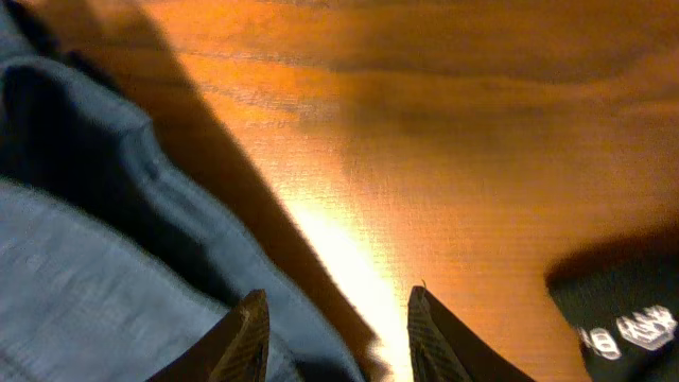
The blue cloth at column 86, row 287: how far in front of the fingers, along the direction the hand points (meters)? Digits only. 0.052
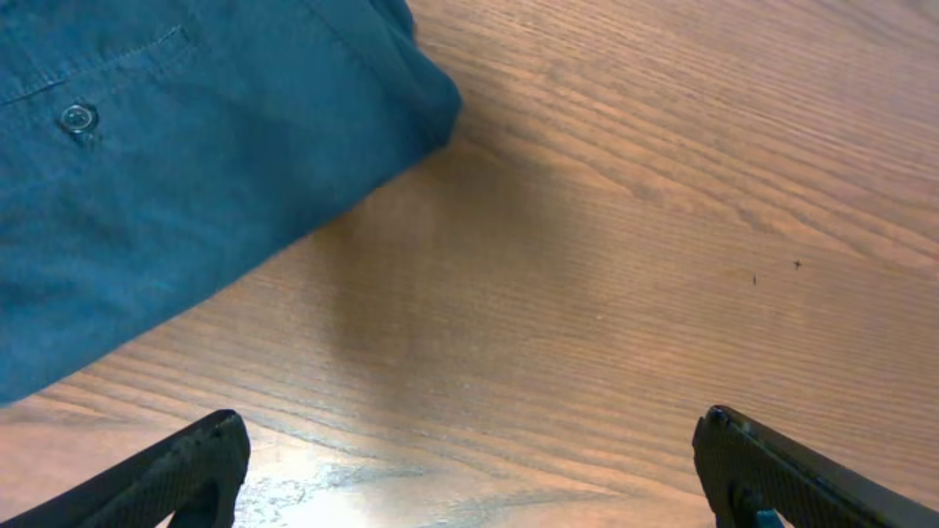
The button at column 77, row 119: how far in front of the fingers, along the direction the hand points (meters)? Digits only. 0.158
